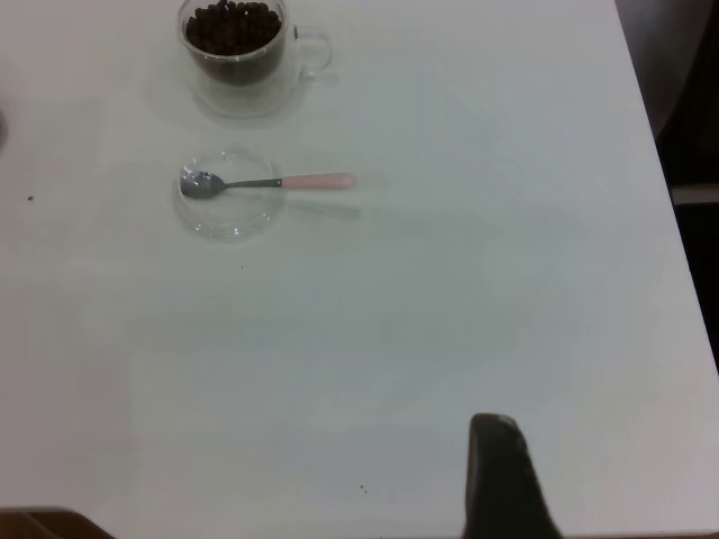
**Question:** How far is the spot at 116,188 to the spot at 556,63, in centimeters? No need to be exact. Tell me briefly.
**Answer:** distance from the spot at 116,188 to the spot at 556,63 is roughly 40cm

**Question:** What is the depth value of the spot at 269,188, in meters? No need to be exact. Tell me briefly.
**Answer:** The spot at 269,188 lies at roughly 0.56m from the camera.

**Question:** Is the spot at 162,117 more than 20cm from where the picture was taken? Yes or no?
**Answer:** yes

